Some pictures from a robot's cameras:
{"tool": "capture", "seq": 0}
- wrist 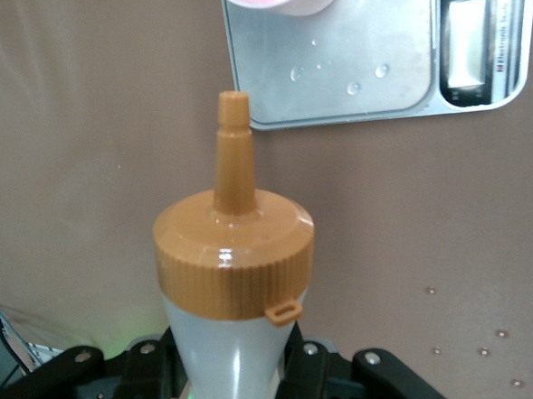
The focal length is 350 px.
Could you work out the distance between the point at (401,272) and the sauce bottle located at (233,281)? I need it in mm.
275 millimetres

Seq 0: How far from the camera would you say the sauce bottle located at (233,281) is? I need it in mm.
88 millimetres

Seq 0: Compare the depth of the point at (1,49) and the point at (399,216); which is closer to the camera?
the point at (399,216)

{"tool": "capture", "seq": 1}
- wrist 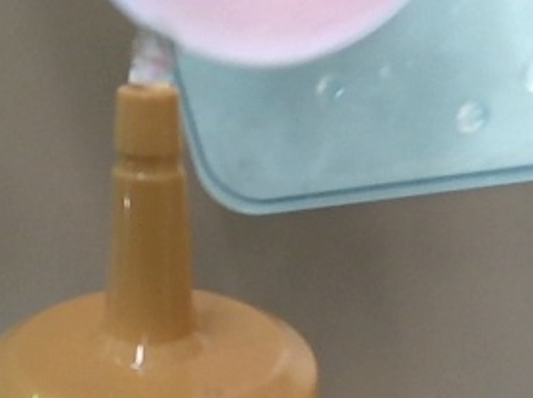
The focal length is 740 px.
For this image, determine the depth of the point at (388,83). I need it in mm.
233 millimetres

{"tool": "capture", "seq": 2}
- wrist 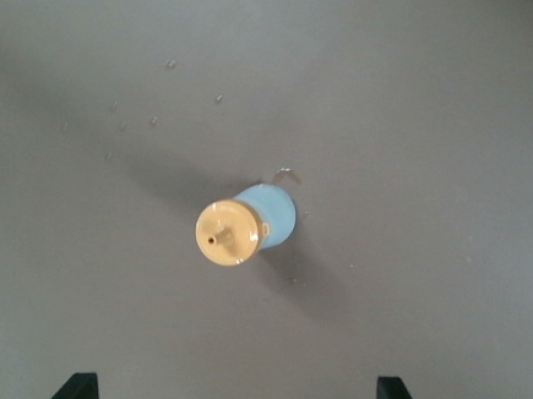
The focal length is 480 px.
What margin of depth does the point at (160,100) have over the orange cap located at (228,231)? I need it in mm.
170 millimetres

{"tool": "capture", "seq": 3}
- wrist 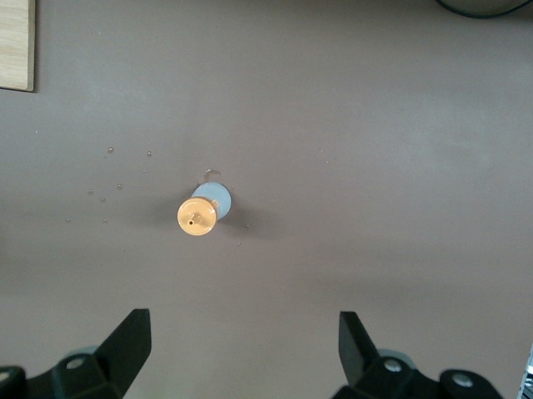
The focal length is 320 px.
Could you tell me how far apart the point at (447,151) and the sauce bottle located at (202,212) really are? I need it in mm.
474 millimetres

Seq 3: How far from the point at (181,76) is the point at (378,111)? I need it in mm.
362 millimetres

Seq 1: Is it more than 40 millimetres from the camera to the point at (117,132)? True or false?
true

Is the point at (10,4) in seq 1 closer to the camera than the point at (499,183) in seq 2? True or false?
true

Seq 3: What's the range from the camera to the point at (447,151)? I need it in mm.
608 millimetres

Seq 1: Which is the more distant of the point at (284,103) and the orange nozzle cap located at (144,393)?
the point at (284,103)

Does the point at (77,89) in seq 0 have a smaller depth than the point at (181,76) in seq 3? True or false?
true

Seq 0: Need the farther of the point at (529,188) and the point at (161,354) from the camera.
the point at (529,188)

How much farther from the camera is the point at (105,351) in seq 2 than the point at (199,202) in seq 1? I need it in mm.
282 millimetres

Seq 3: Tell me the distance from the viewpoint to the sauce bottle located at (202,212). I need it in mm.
444 millimetres

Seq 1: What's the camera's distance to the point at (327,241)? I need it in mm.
304 millimetres

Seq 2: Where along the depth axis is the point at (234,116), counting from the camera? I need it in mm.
539 millimetres

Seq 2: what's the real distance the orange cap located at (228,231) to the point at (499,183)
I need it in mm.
296 millimetres

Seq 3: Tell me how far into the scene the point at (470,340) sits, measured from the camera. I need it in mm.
667 millimetres

